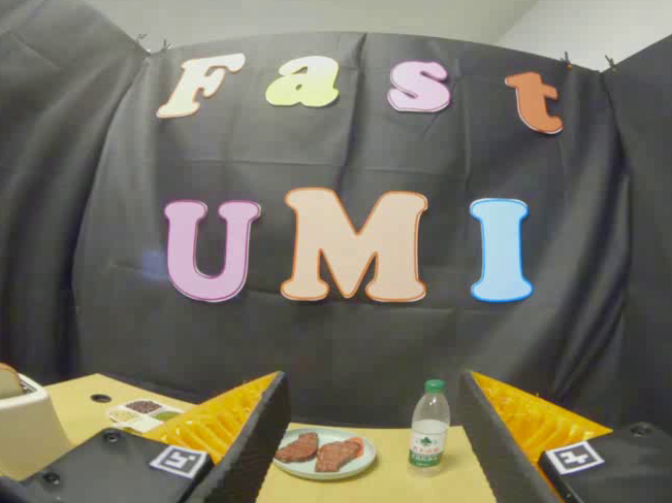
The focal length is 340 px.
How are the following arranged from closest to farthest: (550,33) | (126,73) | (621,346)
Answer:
(621,346) → (126,73) → (550,33)

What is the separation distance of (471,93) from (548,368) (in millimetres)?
986

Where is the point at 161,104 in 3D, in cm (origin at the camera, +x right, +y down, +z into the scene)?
(-63.4, -57.6, 97.0)

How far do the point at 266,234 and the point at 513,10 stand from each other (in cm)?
216.3

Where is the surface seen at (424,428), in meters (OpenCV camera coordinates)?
(0.129, 0.321, 0.451)

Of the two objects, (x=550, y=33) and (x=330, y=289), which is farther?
(x=550, y=33)

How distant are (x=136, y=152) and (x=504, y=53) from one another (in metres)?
1.347

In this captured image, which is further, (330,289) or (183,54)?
(183,54)

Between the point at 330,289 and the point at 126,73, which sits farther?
the point at 126,73

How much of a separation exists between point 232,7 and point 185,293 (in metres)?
1.982

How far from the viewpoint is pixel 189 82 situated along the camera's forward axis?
3.212 ft

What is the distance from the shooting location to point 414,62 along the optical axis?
0.929m

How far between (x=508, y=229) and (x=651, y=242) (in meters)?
0.481

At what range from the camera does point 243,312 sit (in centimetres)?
85.3

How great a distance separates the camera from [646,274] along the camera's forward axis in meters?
0.678

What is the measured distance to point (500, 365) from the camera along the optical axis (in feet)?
2.511

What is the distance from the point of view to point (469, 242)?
0.835 m

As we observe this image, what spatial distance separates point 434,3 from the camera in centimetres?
145.1

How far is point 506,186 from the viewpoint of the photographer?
2.779 ft

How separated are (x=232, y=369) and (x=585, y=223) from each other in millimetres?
1098

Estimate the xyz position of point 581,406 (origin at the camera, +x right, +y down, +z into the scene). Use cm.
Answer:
(71.5, 55.4, 71.5)

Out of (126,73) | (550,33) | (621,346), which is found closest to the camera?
(621,346)

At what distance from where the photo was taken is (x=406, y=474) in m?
0.468
